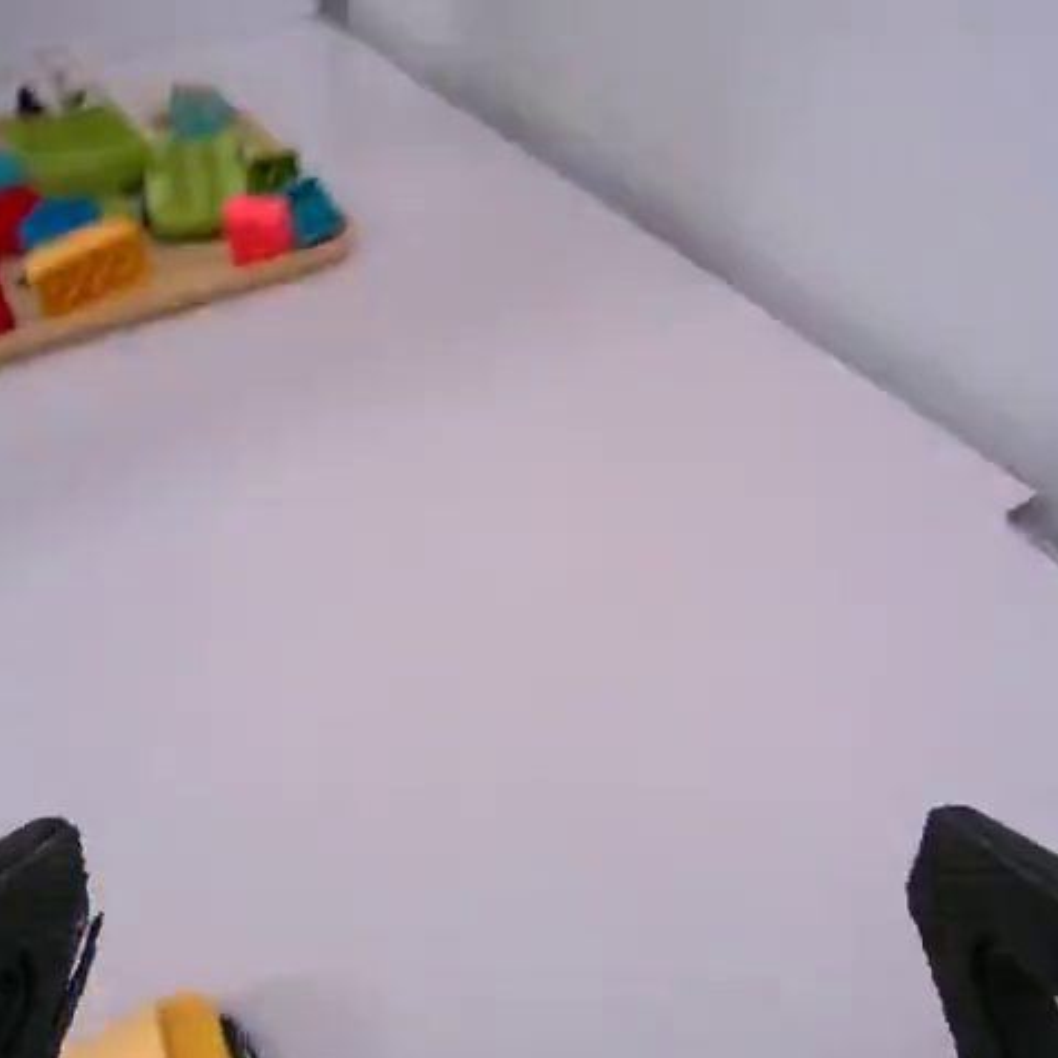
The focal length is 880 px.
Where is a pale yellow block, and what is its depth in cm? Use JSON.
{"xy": [132, 1034], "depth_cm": 20.1}
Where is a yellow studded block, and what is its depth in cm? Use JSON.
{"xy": [98, 261], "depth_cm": 44.6}
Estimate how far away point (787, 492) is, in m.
0.382
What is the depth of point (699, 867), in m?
0.268
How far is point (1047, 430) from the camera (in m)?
0.395
